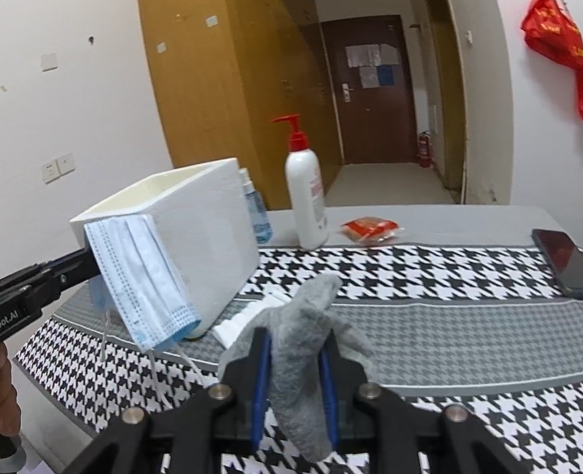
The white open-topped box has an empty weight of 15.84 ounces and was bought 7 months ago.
**Question:** Please verify whether the lens is less than 7000 mm from the point at x=341, y=34. (Y/N)
**Answer:** Y.

**Question:** For the log: distance between the point at x=125, y=190 and the spot @ x=306, y=365? Tell me briefly.
**Answer:** Estimated: 388 mm.

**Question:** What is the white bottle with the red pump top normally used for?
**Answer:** Dispensing liquid by pumping

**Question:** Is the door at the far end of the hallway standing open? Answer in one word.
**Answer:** No

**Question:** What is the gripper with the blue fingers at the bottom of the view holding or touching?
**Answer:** It is holding a piece of soft grey cloth.

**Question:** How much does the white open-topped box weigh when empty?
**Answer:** The white open-topped box weighs 15.84 ounces when empty.

**Question:** Which is closer to the camera if you compare the table @ x=480, y=342 and the spot @ x=306, y=365? Answer in a sentence.
**Answer:** The spot @ x=306, y=365 is closer to the camera.

